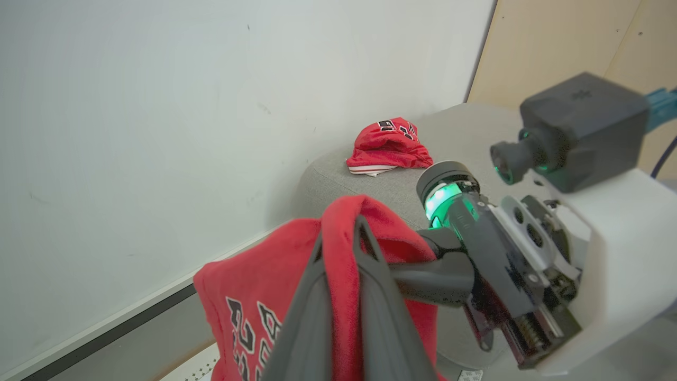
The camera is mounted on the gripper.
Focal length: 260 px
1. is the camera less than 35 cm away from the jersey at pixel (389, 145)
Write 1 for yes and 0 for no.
0
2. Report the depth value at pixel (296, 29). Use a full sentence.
From where the picture was taken, pixel (296, 29) is about 59 cm away.
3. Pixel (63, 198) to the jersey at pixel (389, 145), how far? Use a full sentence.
The straight-line distance between pixel (63, 198) and the jersey at pixel (389, 145) is 60 cm.
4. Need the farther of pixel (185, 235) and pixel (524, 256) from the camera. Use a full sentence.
In this photo, of pixel (185, 235) and pixel (524, 256), the more distant one is pixel (185, 235).
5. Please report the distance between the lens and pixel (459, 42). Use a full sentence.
From the lens, pixel (459, 42) is about 123 cm away.
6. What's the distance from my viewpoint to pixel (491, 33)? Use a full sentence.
From the viewpoint of this photo, pixel (491, 33) is 135 cm away.
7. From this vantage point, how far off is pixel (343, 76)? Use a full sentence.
The depth of pixel (343, 76) is 76 cm.
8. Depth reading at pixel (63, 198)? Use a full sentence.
The distance between the camera and pixel (63, 198) comes out to 40 cm.
